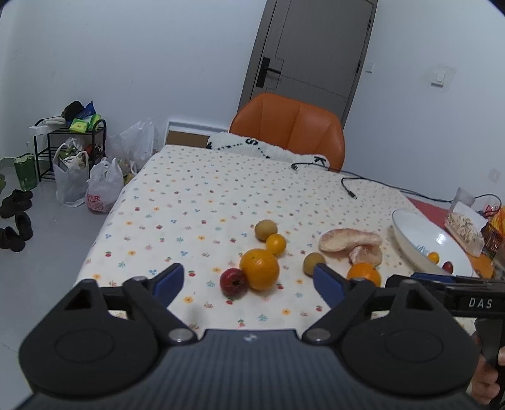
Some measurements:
(1) Pulling a string tight with the dark red round fruit located at (234, 284) as the anchor and the brown round fruit located at (312, 256) as the far end, which way does it stretch in the image, right or left?
Options: left | right
Solution: right
(2) If the dark red round fruit located at (234, 284) were knocked directly away from the brown round fruit located at (312, 256), would it slide toward the right or left edge of the picture?
Options: right | left
Solution: left
